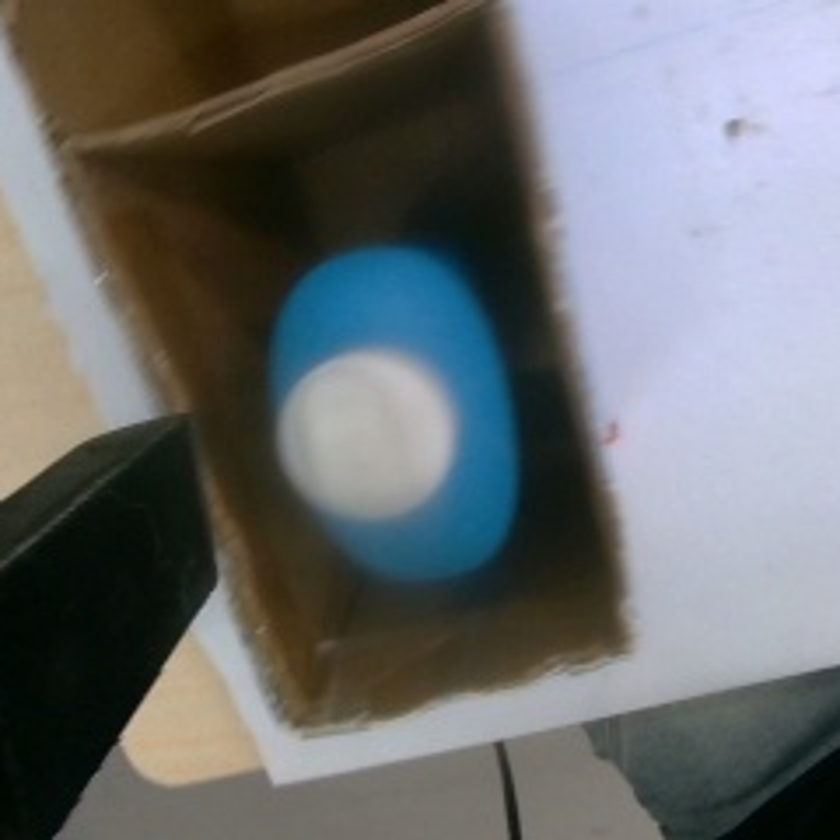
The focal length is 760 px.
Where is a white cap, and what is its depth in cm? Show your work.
Position in the image: (365, 421)
Opposite edges: (278, 435), (456, 435)
Size in the image = 456 - 278 = 178 px
True size ~ 3.3 cm
Depth = focal length * true size / size in the image = 760 * 3.3 / 178 = 14.1 cm
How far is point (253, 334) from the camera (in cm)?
22.9
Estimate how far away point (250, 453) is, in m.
0.208
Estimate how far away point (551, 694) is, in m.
0.384
